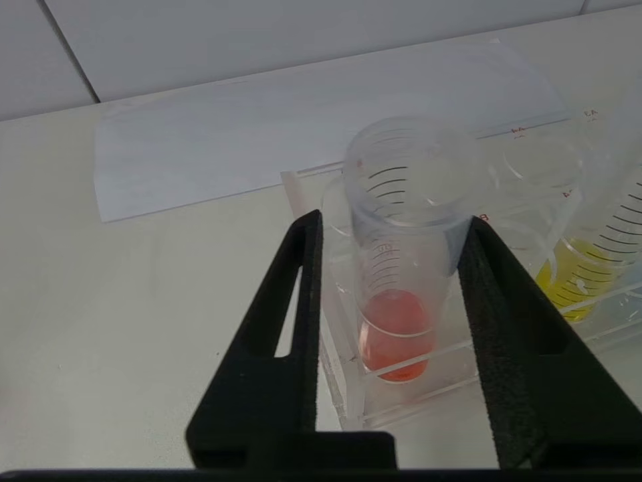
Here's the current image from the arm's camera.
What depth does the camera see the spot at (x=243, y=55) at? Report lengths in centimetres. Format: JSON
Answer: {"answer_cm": 31.3}
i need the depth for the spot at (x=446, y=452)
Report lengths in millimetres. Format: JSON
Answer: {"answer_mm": 172}
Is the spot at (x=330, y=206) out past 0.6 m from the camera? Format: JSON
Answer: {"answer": false}
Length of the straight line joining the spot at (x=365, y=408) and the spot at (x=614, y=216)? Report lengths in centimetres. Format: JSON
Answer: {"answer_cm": 12.0}
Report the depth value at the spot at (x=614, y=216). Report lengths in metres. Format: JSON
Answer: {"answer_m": 0.123}
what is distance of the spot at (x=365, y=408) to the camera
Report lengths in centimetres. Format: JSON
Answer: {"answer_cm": 18.2}
